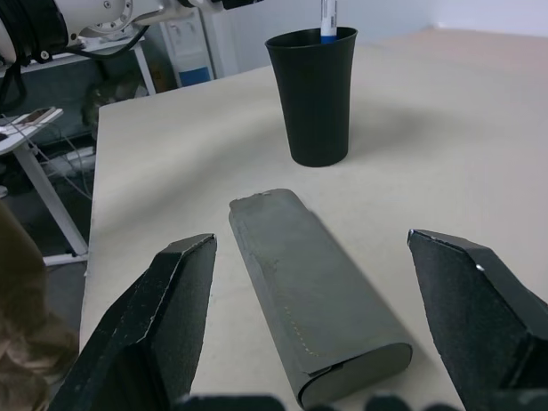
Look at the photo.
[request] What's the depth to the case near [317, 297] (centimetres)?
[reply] 17.0 cm
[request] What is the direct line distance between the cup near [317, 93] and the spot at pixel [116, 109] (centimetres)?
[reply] 43.1 cm
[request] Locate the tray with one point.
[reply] tray not visible
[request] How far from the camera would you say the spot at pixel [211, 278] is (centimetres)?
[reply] 10.2 cm
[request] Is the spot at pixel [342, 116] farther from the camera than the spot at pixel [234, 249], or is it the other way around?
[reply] the spot at pixel [342, 116]
